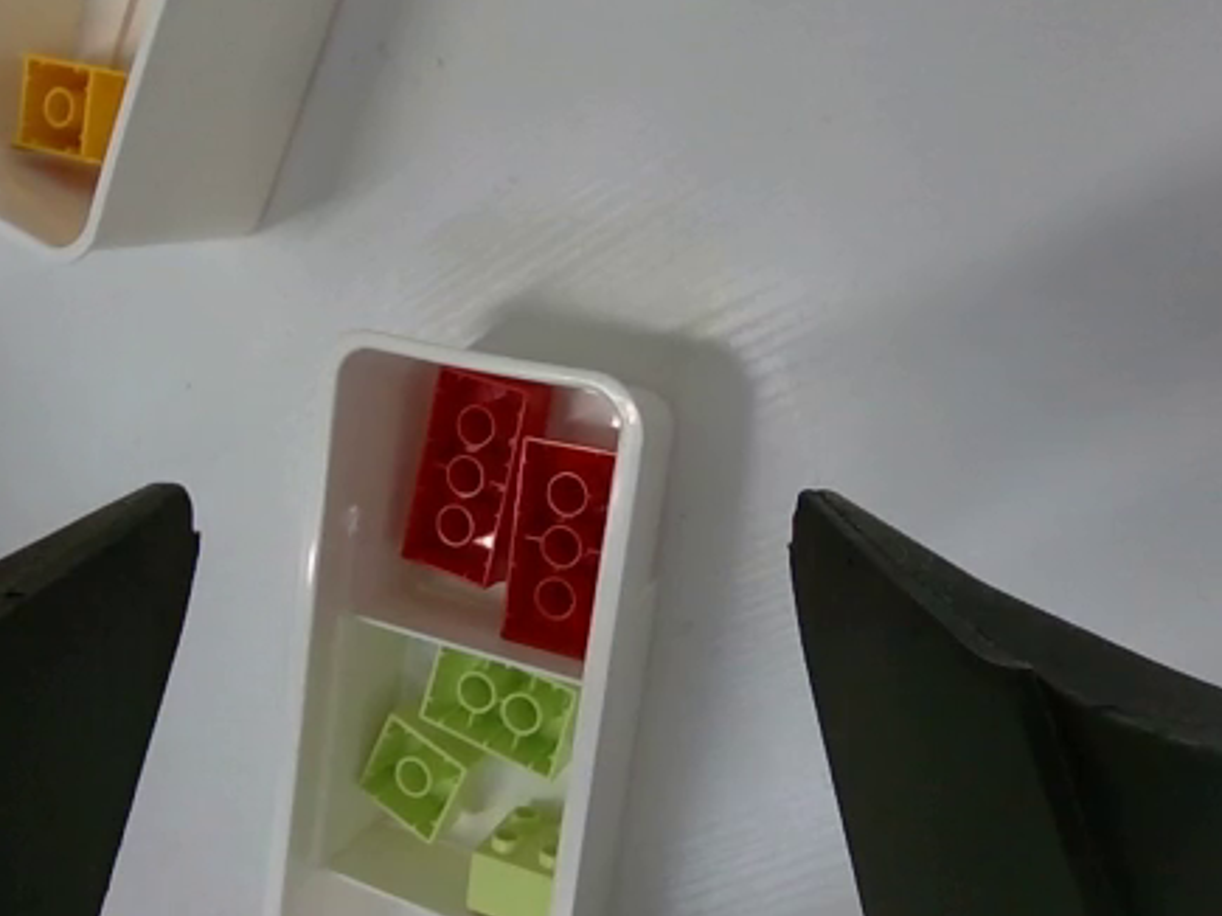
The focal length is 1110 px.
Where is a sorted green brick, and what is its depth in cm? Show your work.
Pixel: (495, 703)
Endpoints: (489, 749), (516, 669)
Apparent size = √((516 − 489)² + (749 − 669)²) = 84 px
Actual size ≈ 2.8 cm
Distance from the camera = focal length × actual size ÷ apparent size = 1110 × 2.8 ÷ 84 = 37.0 cm
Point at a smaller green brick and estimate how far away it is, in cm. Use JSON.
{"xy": [515, 864], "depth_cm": 33.1}
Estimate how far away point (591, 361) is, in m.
0.349
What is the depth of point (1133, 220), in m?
0.286
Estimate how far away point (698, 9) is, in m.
0.328
